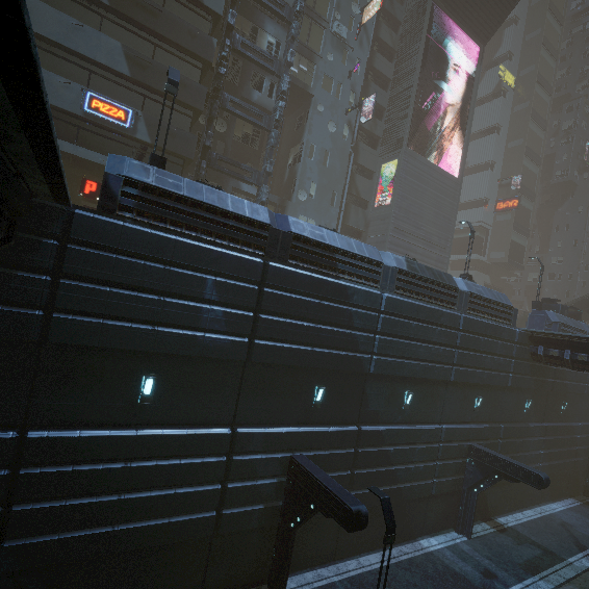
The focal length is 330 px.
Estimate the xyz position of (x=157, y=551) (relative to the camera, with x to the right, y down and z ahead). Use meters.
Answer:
(-4.41, 8.25, 10.33)

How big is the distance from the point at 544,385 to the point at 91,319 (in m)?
27.8

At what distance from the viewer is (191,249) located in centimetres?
1034

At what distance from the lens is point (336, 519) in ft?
33.3

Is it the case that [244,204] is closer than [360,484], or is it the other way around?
[244,204]

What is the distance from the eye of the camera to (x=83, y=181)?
62.3 feet

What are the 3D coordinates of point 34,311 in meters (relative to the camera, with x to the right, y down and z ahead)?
(-6.72, 0.45, 8.28)

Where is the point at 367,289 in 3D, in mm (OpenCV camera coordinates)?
(3114, -184, 14465)

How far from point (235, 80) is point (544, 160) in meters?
67.8

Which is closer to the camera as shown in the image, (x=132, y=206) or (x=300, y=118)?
(x=132, y=206)

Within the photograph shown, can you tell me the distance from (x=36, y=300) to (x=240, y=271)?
5.74m

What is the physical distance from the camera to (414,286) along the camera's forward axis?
54.8 feet

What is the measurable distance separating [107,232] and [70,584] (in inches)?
397

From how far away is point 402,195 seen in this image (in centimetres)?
3147

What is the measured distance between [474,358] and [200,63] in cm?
2339

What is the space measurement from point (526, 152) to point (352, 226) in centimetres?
4041

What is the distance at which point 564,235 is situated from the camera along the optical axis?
62143mm

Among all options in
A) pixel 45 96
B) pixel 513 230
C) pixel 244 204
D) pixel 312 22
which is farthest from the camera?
pixel 513 230

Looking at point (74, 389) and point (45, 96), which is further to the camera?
point (74, 389)

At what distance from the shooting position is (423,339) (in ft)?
54.4

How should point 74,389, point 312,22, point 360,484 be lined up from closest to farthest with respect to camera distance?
1. point 74,389
2. point 360,484
3. point 312,22

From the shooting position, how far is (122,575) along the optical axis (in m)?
9.79

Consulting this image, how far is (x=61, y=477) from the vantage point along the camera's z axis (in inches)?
342
